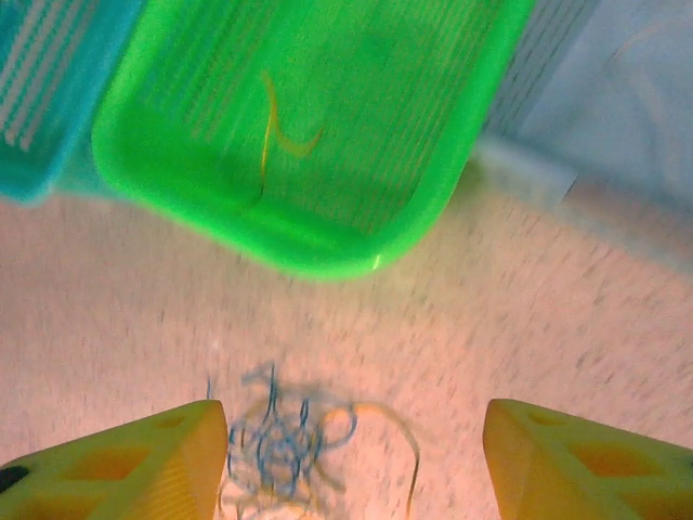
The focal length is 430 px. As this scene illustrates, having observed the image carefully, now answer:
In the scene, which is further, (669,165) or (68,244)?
(68,244)

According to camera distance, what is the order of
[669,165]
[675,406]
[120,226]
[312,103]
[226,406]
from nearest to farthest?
[675,406], [669,165], [226,406], [312,103], [120,226]

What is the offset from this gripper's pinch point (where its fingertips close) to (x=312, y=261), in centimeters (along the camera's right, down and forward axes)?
(-1.9, -3.6, 11.3)

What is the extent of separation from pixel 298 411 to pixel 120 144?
0.736 ft

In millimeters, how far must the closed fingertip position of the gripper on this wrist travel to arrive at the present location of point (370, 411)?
193

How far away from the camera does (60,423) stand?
37.3 cm

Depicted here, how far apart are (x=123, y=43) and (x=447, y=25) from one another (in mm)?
237

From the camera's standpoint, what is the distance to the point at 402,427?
266mm

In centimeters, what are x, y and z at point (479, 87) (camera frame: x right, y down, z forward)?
(6.0, -8.2, 19.4)

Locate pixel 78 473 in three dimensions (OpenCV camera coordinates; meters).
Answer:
(-0.043, 0.033, 0.067)

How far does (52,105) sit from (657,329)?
60.0cm

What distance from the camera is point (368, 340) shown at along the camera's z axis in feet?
0.94

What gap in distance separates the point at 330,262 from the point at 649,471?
0.15 m

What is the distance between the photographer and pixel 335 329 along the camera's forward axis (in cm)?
29.8

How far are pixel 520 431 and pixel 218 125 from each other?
0.36 metres

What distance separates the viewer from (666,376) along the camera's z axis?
222 mm

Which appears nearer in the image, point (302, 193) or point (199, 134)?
point (302, 193)

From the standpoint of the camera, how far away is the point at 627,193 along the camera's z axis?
0.574 ft

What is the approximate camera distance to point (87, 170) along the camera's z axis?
0.32 m

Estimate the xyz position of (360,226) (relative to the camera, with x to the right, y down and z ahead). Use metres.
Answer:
(0.009, -0.027, 0.305)

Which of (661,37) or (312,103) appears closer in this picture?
(661,37)

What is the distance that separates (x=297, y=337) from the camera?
308 millimetres

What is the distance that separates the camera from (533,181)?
0.19 meters

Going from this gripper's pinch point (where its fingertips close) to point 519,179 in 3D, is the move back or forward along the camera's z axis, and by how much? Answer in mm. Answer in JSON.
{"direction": "forward", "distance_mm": 106}

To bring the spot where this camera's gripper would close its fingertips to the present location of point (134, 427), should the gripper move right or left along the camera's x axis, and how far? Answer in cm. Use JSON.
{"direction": "left", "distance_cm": 4.1}

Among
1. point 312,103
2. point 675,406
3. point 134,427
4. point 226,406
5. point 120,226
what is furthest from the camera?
point 120,226

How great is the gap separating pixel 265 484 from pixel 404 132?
26.7 cm
